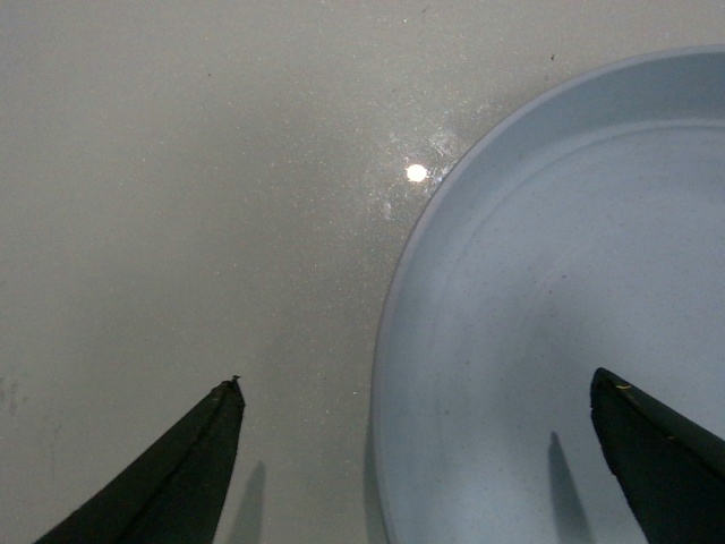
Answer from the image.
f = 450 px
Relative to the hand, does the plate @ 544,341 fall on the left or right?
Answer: right
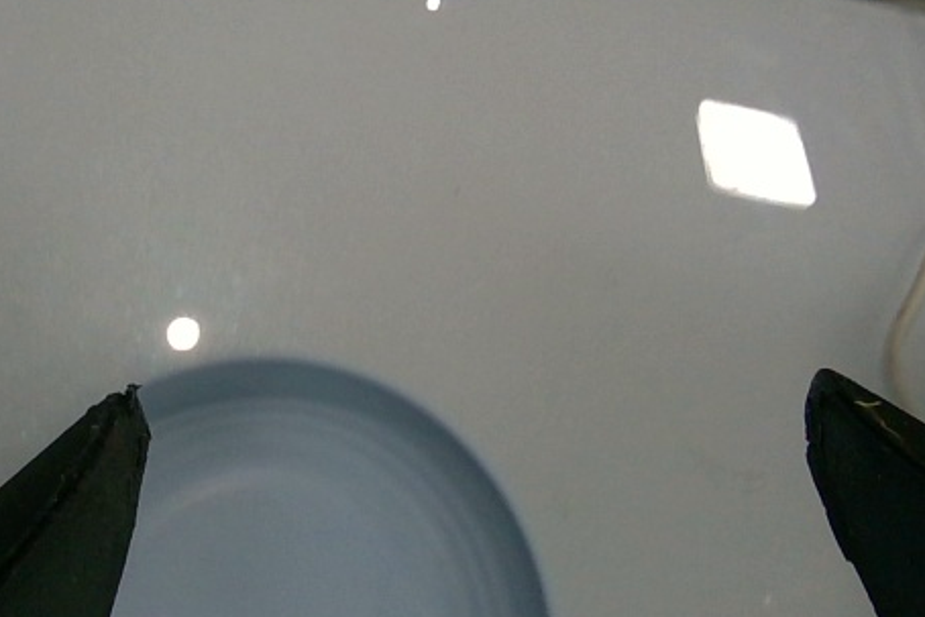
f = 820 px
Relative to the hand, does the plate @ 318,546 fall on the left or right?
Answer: left
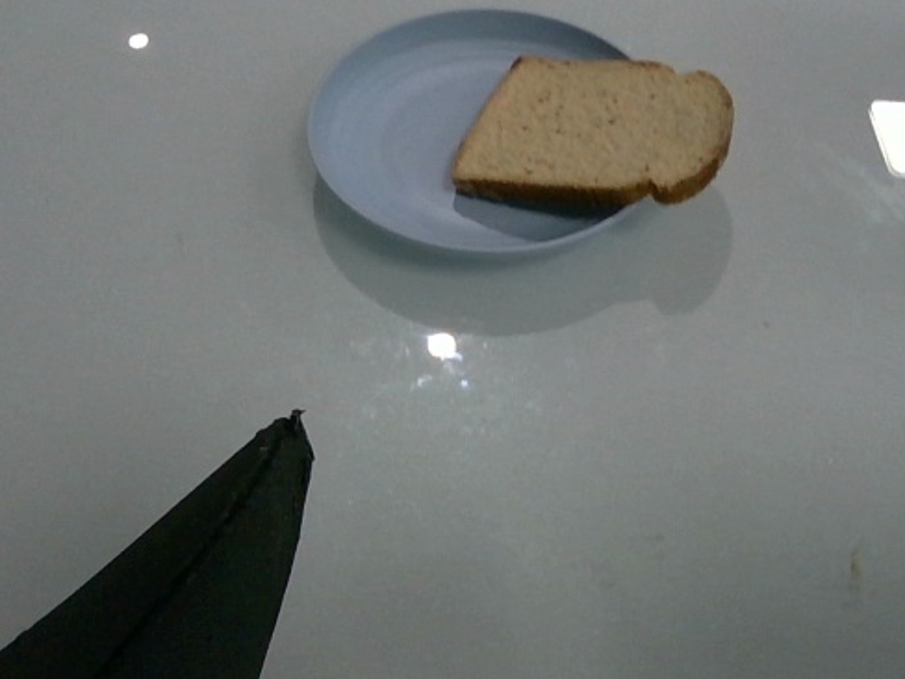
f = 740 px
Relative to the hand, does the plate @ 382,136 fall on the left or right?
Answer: left
